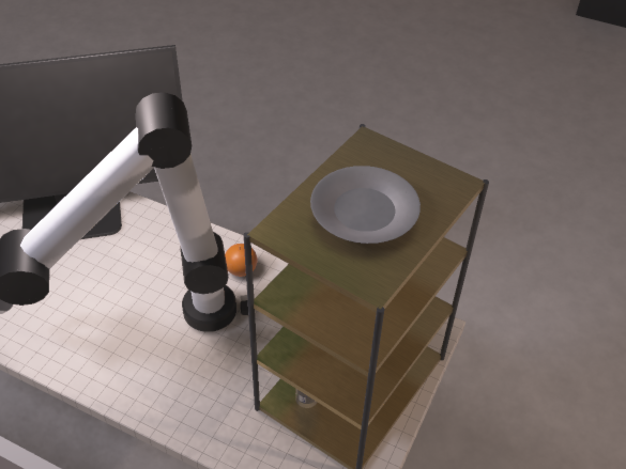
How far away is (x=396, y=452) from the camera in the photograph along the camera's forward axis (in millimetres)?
1411

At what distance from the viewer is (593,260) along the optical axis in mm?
2582

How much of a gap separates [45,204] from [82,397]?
0.54 m

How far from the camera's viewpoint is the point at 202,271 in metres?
1.45

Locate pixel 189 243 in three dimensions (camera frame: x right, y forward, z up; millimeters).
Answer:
(-223, 1412, -16)

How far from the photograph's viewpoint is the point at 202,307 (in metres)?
1.56

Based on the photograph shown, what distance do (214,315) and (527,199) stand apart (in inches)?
61.54

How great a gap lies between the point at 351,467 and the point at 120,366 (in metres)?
0.49

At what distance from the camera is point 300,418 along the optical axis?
143.9 cm

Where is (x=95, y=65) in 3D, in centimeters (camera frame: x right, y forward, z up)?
(-42.6, 152.2, 33.2)

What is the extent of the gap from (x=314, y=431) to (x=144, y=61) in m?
0.79

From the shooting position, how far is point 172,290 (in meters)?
1.65

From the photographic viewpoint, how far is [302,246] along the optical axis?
109.9cm

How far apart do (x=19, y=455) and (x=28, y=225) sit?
91.8 centimetres

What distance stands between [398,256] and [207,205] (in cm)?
170.4

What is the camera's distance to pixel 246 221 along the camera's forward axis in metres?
2.67

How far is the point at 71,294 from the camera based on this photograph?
1639 mm

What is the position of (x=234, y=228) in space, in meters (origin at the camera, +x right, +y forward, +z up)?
(-0.265, 2.646, 0.022)
